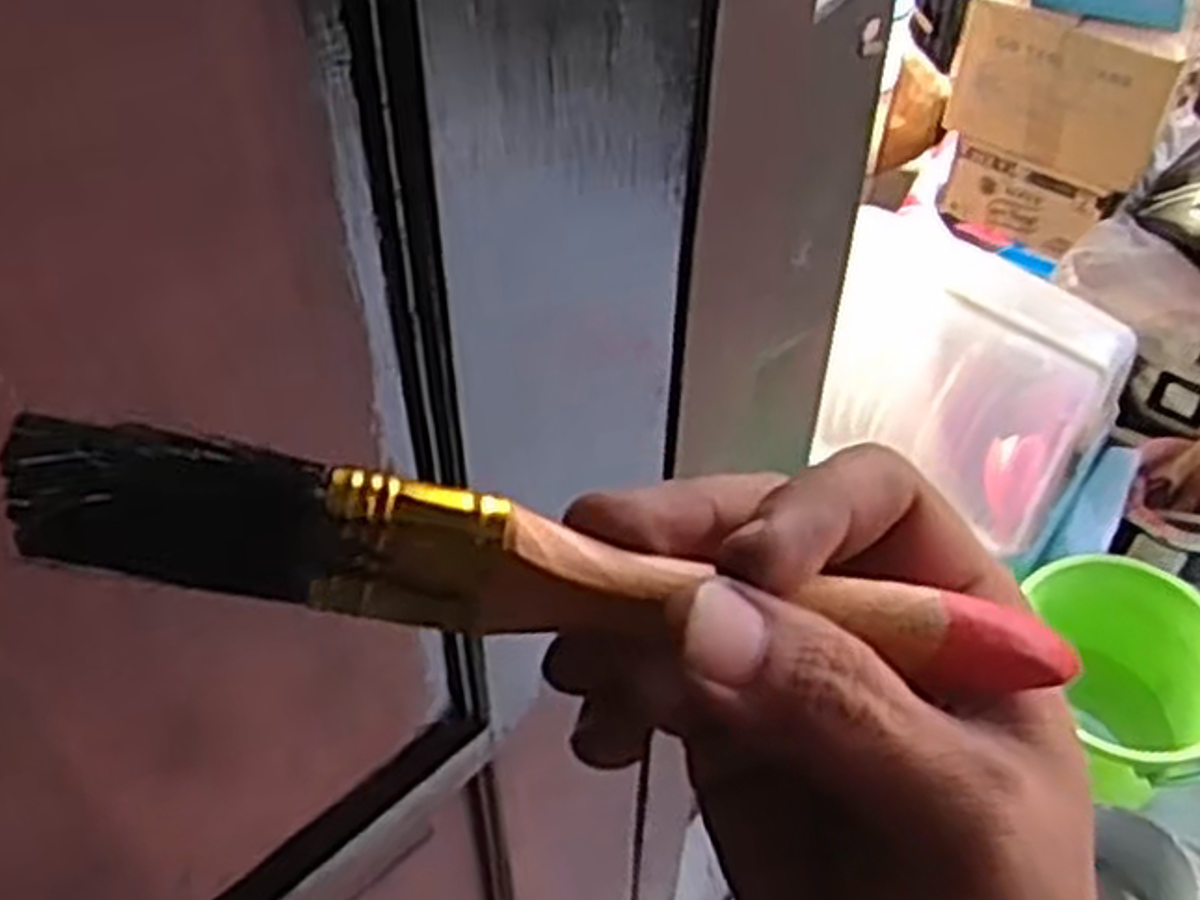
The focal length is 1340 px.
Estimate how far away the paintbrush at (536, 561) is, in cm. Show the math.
Opposite edges: (0, 480), (1078, 674)
True size across the view ≈ 17.2 cm
Apparent size = √((1078 − 0)² + (674 − 480)²) = 1095 px
Distance from the camera = focal length × true size / apparent size = 1340 × 17.2 / 1095 = 21.0 cm
